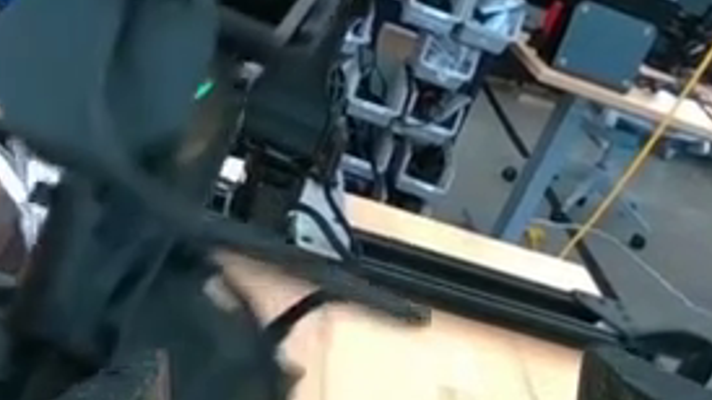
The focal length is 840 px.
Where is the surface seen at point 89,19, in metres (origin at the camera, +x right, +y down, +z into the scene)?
(-0.076, -0.051, 0.236)

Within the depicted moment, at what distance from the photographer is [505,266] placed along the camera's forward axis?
0.866 meters

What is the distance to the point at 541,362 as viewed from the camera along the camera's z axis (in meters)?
0.744

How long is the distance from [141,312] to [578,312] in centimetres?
60.5

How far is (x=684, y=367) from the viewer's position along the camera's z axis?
0.797 meters

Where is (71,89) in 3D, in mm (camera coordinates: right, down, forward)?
(-79, -31, 230)

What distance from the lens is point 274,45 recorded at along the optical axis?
30.5 cm

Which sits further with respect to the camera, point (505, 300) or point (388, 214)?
point (388, 214)

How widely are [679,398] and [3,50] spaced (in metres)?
0.205

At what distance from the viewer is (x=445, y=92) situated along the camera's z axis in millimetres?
2386

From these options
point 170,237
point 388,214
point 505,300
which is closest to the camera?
point 170,237

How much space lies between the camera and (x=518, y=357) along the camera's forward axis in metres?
0.738

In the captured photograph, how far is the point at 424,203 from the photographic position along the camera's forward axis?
8.383 ft

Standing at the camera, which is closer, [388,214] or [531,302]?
[531,302]

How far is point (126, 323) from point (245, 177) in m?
0.434

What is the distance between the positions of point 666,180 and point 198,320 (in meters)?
4.645

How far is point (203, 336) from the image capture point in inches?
11.12

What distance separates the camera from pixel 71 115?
0.747 feet

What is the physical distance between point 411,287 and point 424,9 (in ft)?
5.391

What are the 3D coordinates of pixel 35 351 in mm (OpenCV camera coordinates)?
(-112, 53, 281)

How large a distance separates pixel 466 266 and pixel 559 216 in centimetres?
271.8

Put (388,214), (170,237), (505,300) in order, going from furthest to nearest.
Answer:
(388,214) > (505,300) > (170,237)
